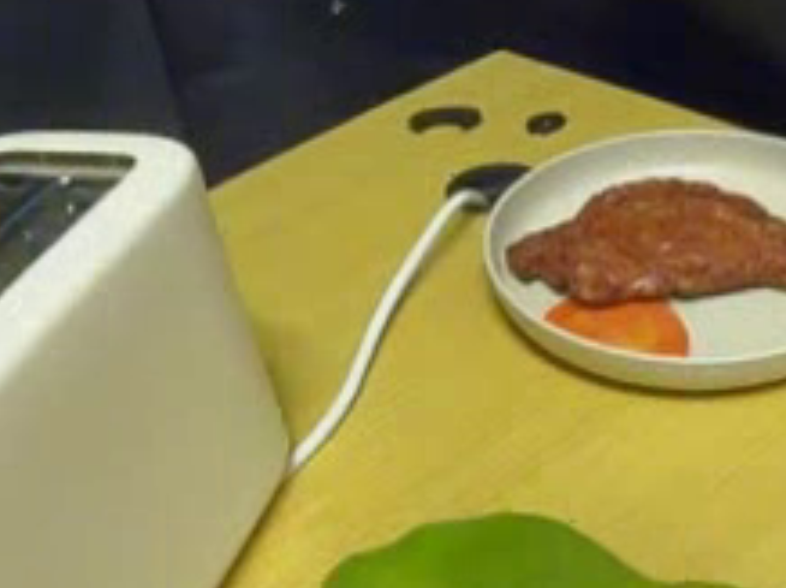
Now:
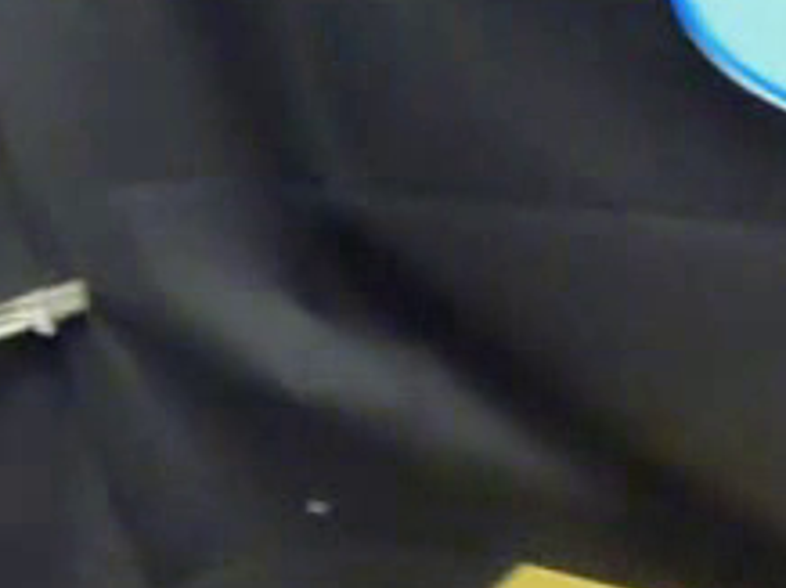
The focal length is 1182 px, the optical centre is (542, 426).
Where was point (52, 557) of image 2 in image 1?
[86, 52]
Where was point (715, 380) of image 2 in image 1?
out of view
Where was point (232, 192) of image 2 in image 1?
out of view
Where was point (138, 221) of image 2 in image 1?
out of view
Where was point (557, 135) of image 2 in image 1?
out of view
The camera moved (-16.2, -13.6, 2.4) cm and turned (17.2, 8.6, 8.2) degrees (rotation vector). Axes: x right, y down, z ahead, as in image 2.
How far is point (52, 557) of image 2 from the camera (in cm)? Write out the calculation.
Match in image 1: (86, 52)
Lens distortion: too large to triangulate
Depth by eye ≈ 84.6 cm
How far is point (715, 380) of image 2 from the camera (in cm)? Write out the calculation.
Match in image 1: out of view, so can't triangulate
Depth by eye ≈ 67.8 cm
